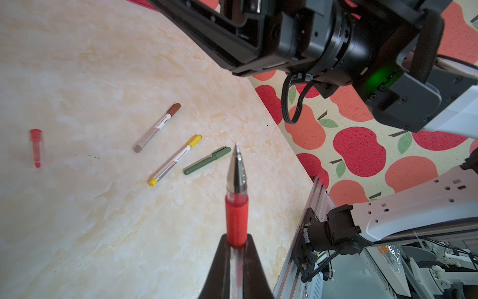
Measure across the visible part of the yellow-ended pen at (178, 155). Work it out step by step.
True size ≈ 14.0 cm
Endpoints: (149, 184), (200, 134)
Size in pixels = √((200 - 149)² + (184 - 134)²) = 71 px
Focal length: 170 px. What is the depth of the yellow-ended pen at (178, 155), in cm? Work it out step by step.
Distance from the camera = focal length × true size / size in pixels = 170 × 14.0 / 71 = 33.5 cm
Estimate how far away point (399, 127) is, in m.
0.170
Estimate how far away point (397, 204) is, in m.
0.316
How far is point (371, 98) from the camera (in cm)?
15.7
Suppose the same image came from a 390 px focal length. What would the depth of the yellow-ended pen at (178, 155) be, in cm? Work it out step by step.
Distance from the camera = focal length × true size / size in pixels = 390 × 14.0 / 71 = 76.9 cm
